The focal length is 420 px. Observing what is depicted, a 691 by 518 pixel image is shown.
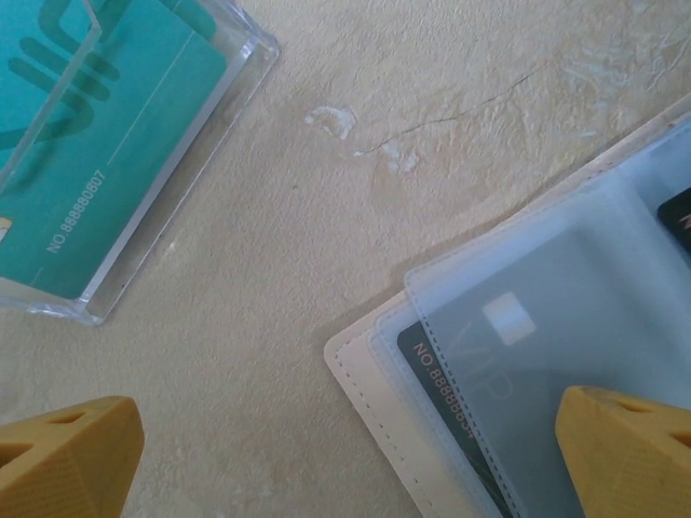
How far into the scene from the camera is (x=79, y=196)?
116 mm

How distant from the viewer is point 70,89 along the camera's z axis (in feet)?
0.35

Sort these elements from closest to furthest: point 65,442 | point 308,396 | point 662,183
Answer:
point 65,442 < point 662,183 < point 308,396

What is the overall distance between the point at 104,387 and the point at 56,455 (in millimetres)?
69

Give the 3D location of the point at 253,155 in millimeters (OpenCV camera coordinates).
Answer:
(-27, -30, 127)

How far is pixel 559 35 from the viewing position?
4.32 inches

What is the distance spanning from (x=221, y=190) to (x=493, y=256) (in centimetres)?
8.1

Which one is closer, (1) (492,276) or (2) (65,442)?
(2) (65,442)

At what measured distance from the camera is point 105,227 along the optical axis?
0.12m

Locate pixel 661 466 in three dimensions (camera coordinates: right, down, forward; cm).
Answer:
(4.9, 3.2, 6.4)

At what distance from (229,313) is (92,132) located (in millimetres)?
62

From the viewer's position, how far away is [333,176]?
0.12 m

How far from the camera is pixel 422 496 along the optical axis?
106 mm

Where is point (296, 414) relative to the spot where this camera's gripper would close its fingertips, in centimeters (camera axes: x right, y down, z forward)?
(-1.3, 1.0, 2.3)

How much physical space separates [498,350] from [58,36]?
5.17 inches

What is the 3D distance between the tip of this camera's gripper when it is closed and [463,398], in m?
0.03

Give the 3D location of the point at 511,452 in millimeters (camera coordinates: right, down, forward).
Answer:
(40, 47, 99)

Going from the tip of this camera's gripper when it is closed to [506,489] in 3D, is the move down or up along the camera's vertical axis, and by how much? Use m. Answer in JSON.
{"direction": "down", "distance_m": 0.021}

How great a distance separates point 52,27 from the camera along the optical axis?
3.95 inches

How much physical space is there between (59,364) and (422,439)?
0.12 metres

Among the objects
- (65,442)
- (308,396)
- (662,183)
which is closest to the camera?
(65,442)

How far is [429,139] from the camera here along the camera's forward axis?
0.12 m

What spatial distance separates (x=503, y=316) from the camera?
102mm

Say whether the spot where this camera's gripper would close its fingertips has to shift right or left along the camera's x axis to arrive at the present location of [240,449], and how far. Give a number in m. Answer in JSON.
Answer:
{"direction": "left", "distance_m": 0.030}

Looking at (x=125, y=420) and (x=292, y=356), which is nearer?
(x=125, y=420)

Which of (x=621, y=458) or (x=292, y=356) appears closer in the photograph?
(x=621, y=458)

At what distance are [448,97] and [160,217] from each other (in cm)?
9.3
